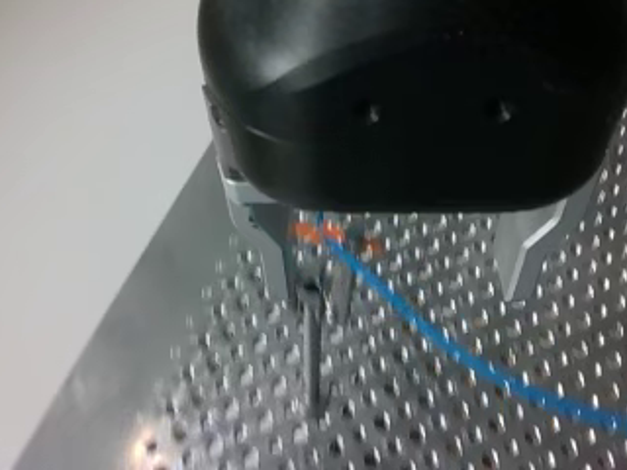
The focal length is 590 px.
### what depth is the point at column 102, row 261 at
A. 116mm
B. 703mm
C. 212mm
D. 386mm
D

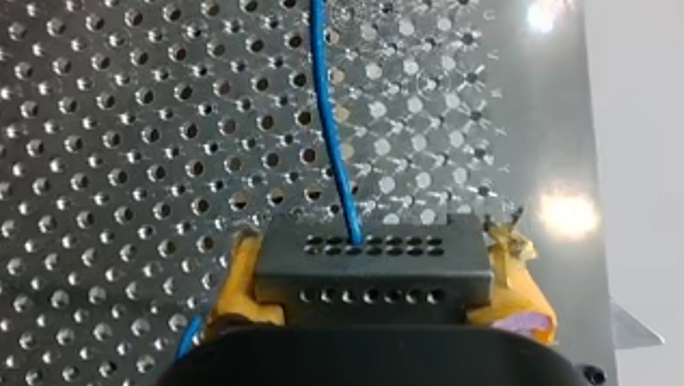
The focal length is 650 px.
### what depth is the point at column 199, row 309 at
A. 175mm
B. 83mm
C. 367mm
C

